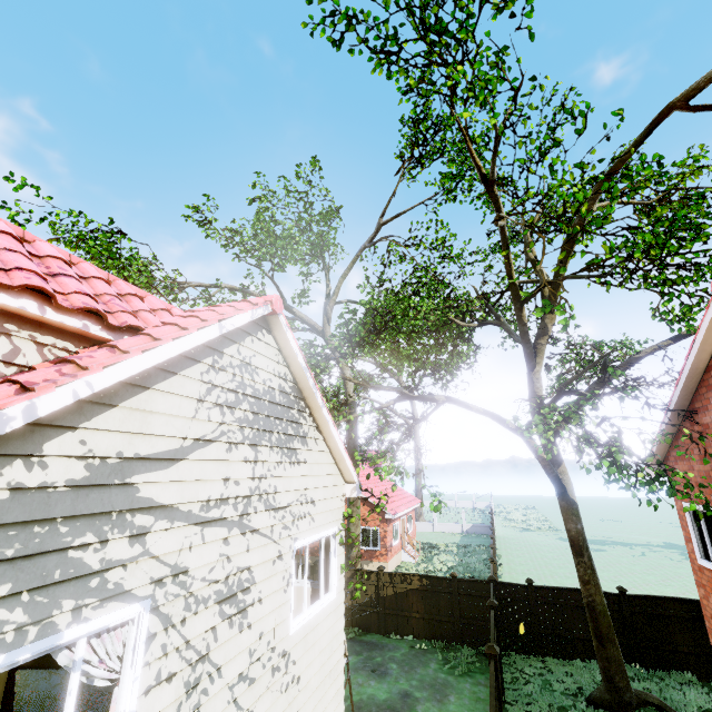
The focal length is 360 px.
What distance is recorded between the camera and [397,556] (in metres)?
26.1

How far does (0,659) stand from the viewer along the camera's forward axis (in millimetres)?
2578

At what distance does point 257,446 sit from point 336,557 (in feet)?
13.1

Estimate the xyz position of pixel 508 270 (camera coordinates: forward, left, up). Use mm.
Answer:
(10992, -4723, 2628)

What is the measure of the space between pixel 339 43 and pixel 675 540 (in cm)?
4926

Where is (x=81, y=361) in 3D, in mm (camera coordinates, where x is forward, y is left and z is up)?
(3182, 2451, -45)

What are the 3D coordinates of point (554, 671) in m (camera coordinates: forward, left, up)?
(12.23, -6.82, -10.83)

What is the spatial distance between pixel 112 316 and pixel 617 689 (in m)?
14.9

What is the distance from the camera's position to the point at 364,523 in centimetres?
2491

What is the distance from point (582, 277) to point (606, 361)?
10.8 ft

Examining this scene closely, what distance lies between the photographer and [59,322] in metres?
3.47

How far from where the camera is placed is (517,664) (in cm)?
1271

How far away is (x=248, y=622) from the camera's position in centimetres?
508

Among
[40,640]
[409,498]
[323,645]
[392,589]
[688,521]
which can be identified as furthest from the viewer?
[409,498]

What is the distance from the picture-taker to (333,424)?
26.5 ft

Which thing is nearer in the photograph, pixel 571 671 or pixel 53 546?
pixel 53 546

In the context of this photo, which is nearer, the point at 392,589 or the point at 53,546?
the point at 53,546

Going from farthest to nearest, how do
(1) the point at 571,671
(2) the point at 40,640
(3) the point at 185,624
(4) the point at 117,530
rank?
(1) the point at 571,671
(3) the point at 185,624
(4) the point at 117,530
(2) the point at 40,640

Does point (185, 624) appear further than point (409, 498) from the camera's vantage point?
No

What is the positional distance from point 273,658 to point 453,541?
110 ft

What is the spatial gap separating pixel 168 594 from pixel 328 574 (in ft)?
17.4

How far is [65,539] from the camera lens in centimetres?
305

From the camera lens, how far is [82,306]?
3.58 meters
